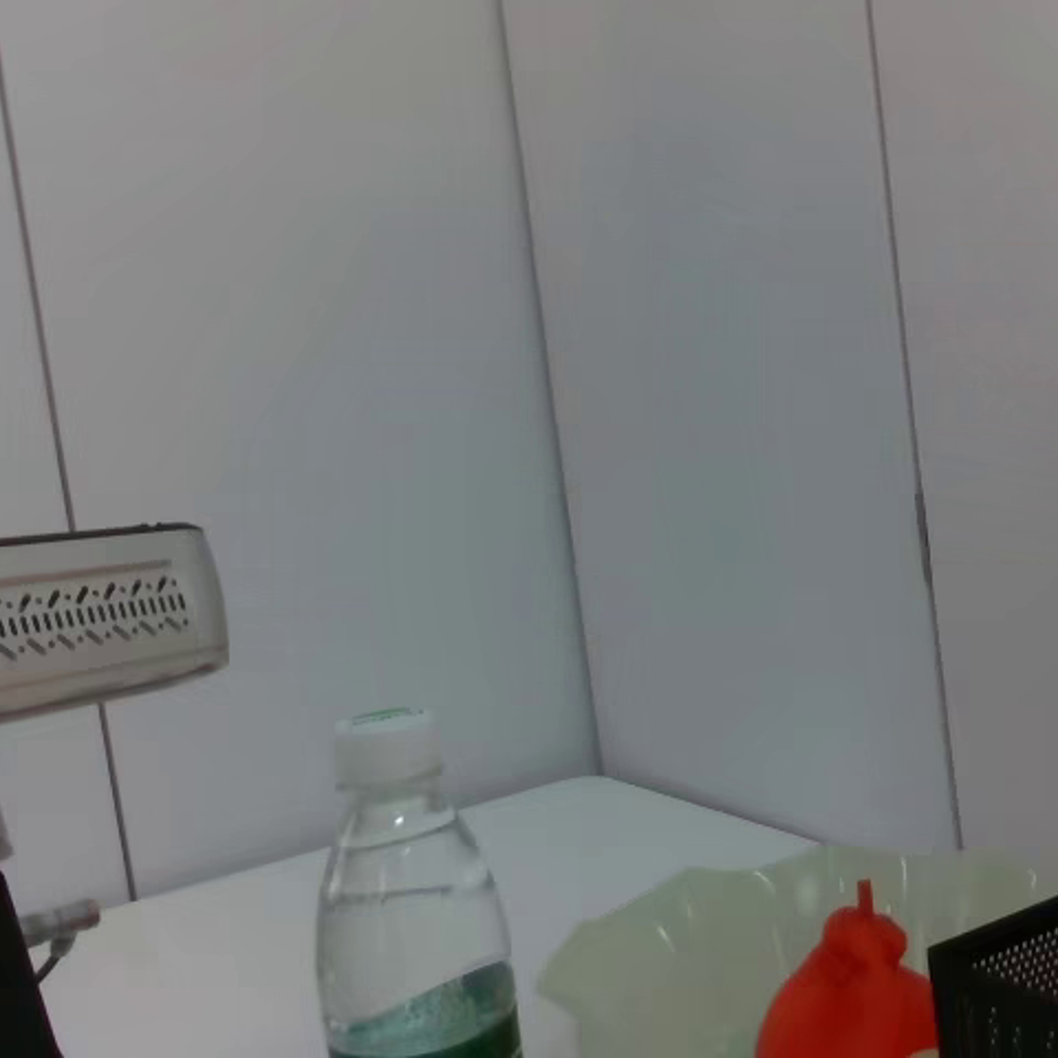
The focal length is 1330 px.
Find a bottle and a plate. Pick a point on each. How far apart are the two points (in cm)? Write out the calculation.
Bottle: at (408, 904), depth ≈ 40.5 cm
Plate: at (675, 948), depth ≈ 57.0 cm
Offset across the image ≈ 10.4 cm
Depth offset = 57.0 - 40.5 = 16.5 cm
Total distance = sqrt(offset across the image^2 + depth offset^2) = sqrt(10.4^2 + 16.5^2) = 19.5 cm
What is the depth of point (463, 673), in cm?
97.9
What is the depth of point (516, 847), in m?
0.860
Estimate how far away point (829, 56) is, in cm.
69.4
